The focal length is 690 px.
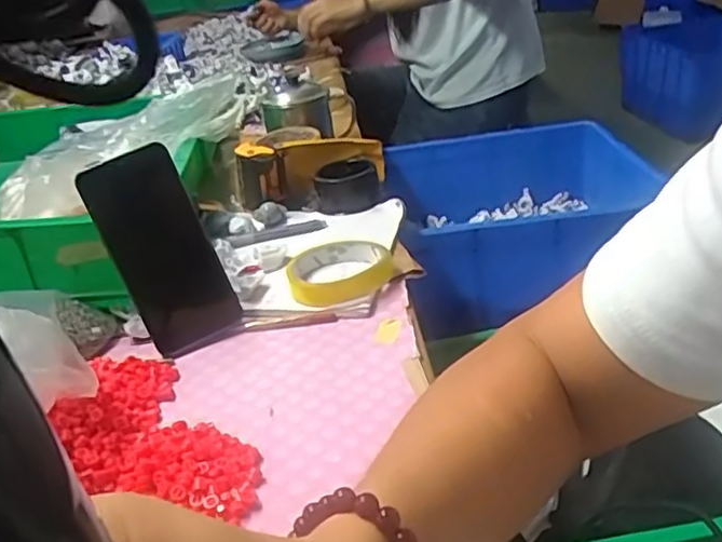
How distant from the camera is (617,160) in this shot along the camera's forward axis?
4.677 feet

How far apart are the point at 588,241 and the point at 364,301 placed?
664 mm

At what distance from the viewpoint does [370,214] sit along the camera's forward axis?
777 mm

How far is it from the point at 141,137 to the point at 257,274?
29.0 cm

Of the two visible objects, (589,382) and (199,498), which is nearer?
(589,382)

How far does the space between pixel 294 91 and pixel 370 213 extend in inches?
9.67

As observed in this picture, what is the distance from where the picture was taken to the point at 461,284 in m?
1.092

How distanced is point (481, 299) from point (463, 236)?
11.1 centimetres

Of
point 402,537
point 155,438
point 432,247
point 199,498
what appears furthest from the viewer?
point 432,247

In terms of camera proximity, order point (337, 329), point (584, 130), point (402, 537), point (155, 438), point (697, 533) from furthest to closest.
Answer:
point (584, 130)
point (697, 533)
point (337, 329)
point (155, 438)
point (402, 537)

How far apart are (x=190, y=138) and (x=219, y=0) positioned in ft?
5.941

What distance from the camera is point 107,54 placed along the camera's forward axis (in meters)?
1.445

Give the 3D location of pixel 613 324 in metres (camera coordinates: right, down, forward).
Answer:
(0.105, 0.022, 0.290)

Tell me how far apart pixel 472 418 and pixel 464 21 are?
154.6cm

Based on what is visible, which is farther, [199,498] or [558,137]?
[558,137]

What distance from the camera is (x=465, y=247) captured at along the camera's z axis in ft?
3.539

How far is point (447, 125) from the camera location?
1.544 meters

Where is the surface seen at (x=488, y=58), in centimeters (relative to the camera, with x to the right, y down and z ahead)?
(30.7, -51.1, 167.2)

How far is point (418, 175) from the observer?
4.899ft

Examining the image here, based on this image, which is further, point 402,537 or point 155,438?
point 155,438

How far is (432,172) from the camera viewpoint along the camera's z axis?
58.95 inches

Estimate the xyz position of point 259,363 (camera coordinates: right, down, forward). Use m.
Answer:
(-0.081, 0.073, 0.544)

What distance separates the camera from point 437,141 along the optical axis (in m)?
1.513
